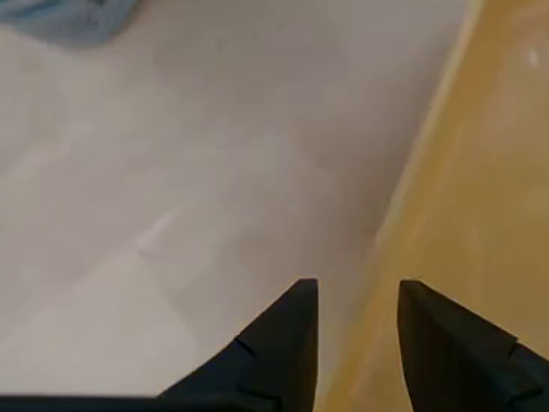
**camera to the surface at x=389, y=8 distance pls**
About 156 mm

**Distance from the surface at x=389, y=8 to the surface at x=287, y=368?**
About 129 mm

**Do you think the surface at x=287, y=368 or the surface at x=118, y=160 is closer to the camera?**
The surface at x=287, y=368

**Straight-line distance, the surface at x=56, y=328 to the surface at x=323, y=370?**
About 101 mm

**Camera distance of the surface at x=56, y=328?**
About 188 mm

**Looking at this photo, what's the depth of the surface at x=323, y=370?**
About 168 mm

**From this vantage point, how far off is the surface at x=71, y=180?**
About 182 mm

